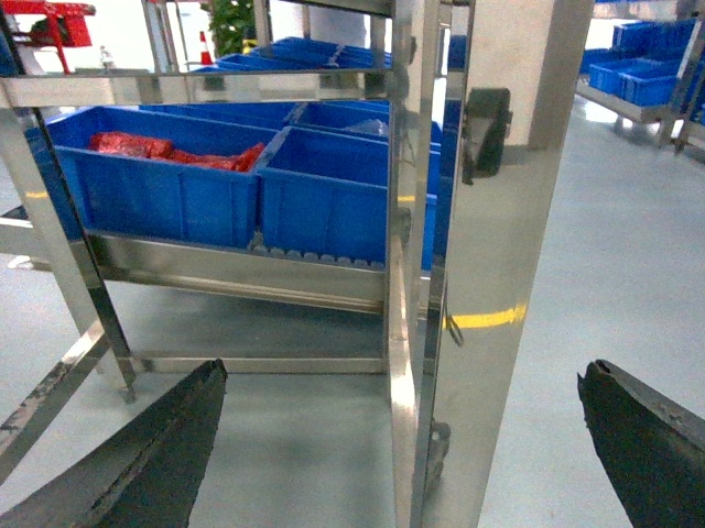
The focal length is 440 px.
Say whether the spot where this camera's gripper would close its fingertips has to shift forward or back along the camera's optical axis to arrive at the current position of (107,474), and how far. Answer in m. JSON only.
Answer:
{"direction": "back", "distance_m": 0.033}

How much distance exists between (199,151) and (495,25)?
3.680 feet

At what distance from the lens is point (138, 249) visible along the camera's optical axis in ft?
2.853

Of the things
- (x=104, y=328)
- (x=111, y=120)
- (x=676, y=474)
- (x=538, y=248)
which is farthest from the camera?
(x=111, y=120)

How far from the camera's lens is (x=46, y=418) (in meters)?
0.694

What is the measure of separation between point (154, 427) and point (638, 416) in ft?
0.285

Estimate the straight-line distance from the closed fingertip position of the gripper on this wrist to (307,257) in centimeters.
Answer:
81.4

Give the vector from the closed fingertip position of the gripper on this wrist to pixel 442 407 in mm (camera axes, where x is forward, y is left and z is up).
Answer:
(140, -36, -50)

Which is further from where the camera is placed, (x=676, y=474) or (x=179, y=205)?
(x=179, y=205)

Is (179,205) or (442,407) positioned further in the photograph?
(179,205)

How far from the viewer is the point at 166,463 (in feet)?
0.262

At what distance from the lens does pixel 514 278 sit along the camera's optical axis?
0.642ft

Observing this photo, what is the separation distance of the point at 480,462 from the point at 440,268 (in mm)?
136

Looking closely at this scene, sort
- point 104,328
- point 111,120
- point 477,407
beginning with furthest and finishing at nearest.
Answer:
point 111,120 > point 104,328 > point 477,407

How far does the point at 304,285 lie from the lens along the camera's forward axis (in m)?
0.911

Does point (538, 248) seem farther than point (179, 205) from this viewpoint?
No

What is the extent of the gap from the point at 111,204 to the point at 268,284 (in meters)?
0.346

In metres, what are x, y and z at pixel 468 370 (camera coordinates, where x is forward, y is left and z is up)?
(0.225, -0.055, -0.049)

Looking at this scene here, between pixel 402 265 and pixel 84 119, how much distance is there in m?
0.841

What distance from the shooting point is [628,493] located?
0.085 meters

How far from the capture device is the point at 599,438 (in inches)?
3.64

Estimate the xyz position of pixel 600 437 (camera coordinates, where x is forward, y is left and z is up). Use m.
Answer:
(0.092, -0.050, -0.034)

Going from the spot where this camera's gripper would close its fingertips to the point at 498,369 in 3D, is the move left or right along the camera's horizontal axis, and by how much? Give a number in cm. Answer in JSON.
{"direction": "right", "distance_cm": 6.1}

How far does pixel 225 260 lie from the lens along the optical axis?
0.879 m

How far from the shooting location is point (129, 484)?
2.76 inches

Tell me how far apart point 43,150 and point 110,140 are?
0.382 meters

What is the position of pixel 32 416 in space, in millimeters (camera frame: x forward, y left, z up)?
(668, 497, -215)
